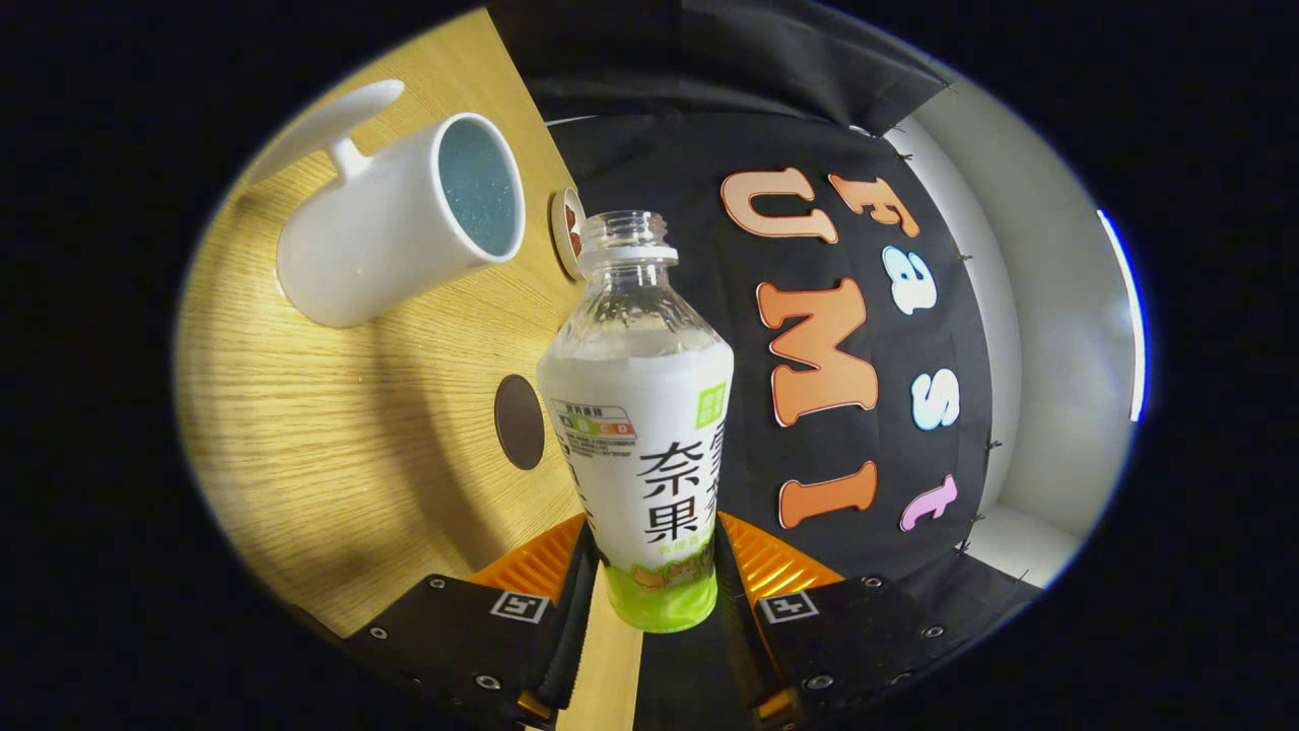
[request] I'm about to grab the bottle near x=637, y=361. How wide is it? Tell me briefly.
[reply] I'd estimate 4.7 cm.
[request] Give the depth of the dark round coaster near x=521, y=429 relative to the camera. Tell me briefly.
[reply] Close to 27.1 cm.
